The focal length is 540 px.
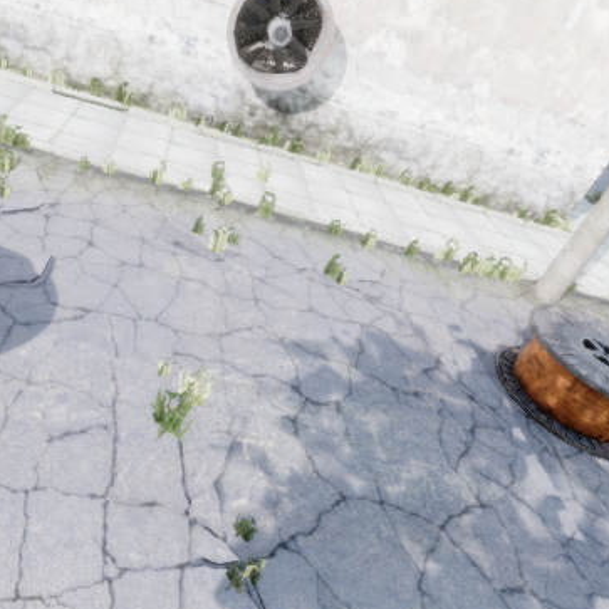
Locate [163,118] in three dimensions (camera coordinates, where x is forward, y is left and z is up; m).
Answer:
(11.44, 3.16, 4.14)

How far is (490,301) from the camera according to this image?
1001 centimetres

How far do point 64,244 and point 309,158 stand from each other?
7174 mm

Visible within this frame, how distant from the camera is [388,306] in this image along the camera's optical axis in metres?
8.52

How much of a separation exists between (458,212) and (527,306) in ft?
12.8

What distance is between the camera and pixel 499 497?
19.9ft

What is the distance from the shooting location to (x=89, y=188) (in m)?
8.08

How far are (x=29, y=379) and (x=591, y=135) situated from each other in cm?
1406

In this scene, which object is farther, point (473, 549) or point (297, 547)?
point (473, 549)

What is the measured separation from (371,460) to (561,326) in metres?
3.83

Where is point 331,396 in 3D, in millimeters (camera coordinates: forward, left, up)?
(6314, -268, -1049)

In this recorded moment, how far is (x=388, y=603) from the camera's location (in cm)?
456

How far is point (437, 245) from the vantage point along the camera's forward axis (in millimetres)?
11272

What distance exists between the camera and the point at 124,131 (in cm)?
1040

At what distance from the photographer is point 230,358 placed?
6.18 m

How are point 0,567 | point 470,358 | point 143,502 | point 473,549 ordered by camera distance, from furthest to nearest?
point 470,358
point 473,549
point 143,502
point 0,567

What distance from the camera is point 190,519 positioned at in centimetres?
441

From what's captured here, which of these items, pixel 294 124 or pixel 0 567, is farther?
pixel 294 124

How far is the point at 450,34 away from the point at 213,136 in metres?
5.63

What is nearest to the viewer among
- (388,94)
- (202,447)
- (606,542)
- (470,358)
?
(202,447)

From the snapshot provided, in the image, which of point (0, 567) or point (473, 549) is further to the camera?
point (473, 549)

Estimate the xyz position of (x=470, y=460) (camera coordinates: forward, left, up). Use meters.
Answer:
(6.36, -1.80, -1.73)

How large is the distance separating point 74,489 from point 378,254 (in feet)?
22.9
